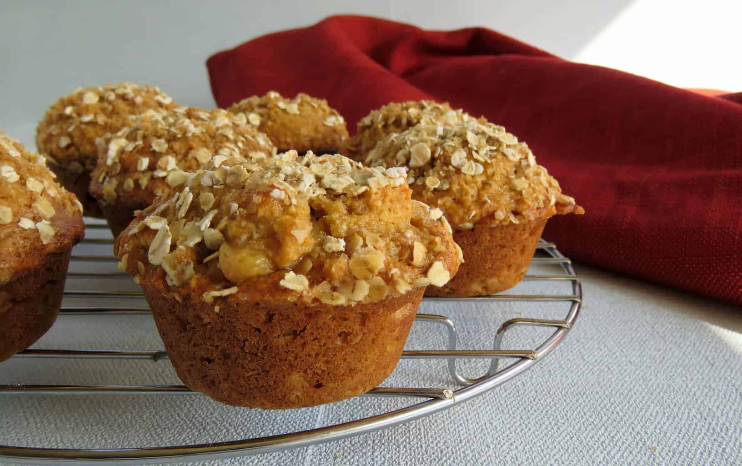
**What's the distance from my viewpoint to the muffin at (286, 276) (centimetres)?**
Roughly 15.5 centimetres.

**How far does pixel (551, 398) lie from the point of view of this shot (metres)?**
Maybe 0.212 metres.

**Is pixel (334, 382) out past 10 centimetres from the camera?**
Yes

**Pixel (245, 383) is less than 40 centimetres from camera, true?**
Yes

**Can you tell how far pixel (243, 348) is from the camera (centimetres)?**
About 16.9 centimetres from the camera.

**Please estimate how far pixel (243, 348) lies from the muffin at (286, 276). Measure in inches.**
Roughly 1.0 inches in a straight line.

